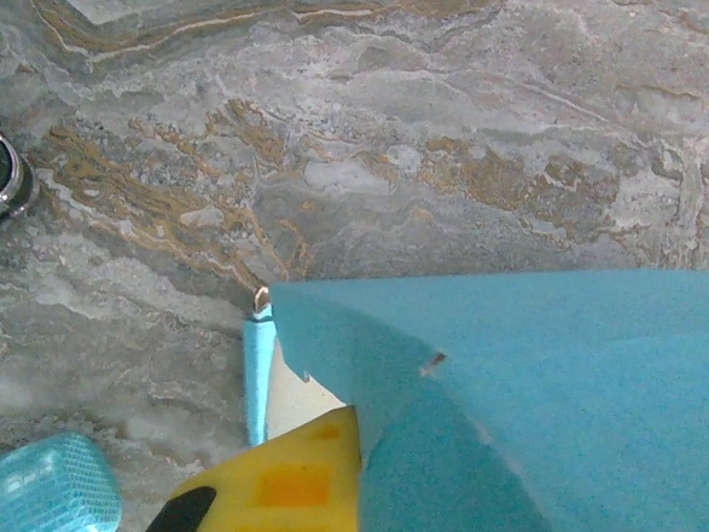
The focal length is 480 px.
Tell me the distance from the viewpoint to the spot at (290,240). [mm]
It's roughly 201 millimetres from the lens.
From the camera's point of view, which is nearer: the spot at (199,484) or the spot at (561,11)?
The spot at (199,484) is nearer the lens.
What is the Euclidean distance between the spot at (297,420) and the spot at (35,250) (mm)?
Just about 119 millimetres.
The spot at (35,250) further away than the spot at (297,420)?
no
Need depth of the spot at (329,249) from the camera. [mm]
It's about 206 millimetres away.
